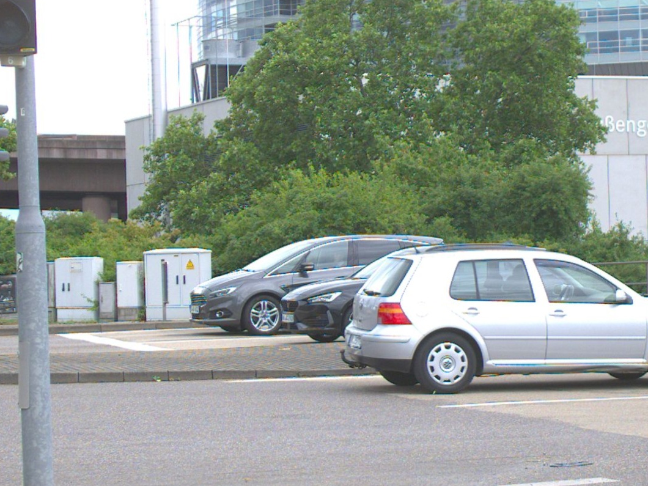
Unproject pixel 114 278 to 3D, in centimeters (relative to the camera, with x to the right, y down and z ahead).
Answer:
(-519, 87, 5187)

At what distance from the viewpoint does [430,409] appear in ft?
63.8

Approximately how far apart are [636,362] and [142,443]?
22.5 feet

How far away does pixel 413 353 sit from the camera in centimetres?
2068

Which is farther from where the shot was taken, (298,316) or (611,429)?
(298,316)

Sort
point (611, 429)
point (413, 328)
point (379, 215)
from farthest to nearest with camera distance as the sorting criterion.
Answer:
point (379, 215) → point (413, 328) → point (611, 429)

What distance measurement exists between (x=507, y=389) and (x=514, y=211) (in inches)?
1288

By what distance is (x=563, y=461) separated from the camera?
14.8 metres

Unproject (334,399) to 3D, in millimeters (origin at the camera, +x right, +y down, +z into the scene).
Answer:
(104, 1529, 20590)

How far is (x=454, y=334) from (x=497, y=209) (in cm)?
3311

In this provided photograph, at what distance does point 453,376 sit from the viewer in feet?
68.5

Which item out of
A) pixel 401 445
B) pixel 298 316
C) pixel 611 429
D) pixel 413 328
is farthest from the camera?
pixel 298 316

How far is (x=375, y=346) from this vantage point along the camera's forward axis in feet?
67.7

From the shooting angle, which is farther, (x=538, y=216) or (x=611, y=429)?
(x=538, y=216)

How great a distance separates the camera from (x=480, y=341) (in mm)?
20806

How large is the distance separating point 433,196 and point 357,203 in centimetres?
367

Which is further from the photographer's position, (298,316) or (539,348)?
(298,316)

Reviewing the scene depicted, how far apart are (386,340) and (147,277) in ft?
102

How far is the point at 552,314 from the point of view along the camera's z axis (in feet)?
68.8

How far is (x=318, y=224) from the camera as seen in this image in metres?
50.7

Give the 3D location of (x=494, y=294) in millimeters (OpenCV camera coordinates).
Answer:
(1723, 515, 21232)

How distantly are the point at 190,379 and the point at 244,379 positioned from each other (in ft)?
2.03

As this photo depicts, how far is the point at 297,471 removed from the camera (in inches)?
571
